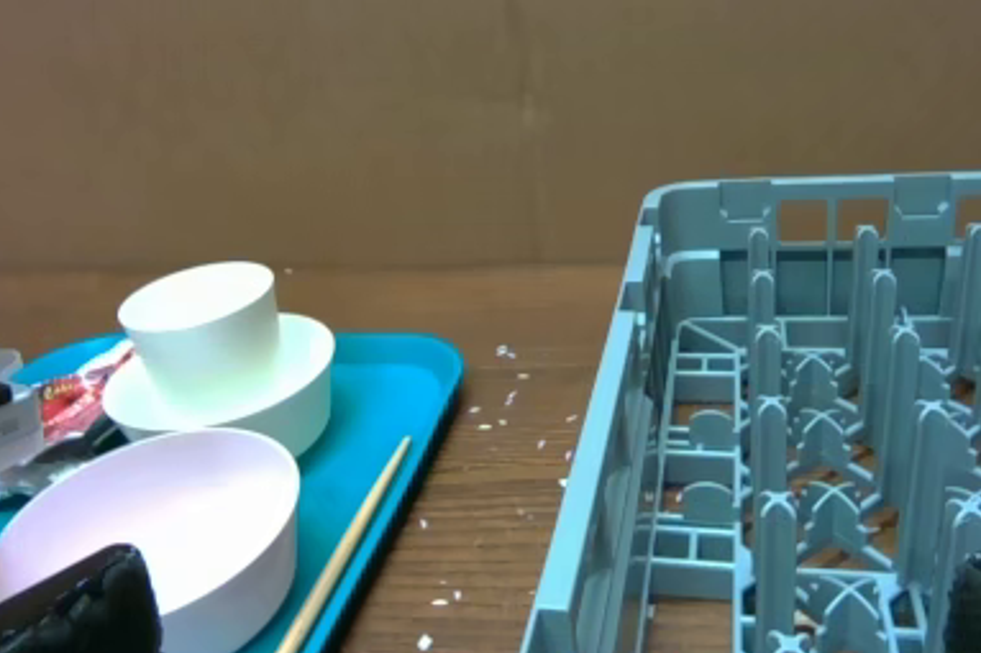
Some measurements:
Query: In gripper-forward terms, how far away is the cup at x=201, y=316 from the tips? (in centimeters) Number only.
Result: 28.9
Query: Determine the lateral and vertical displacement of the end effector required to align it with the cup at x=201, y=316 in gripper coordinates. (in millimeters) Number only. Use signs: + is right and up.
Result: -171, -109
